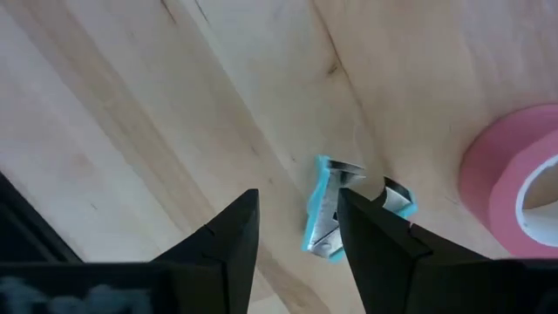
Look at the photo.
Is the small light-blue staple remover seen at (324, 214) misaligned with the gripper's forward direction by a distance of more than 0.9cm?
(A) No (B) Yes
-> (B)
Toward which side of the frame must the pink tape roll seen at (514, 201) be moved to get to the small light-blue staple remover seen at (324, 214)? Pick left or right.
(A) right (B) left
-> (B)
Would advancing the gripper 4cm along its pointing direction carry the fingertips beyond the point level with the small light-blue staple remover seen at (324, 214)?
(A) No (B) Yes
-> (B)
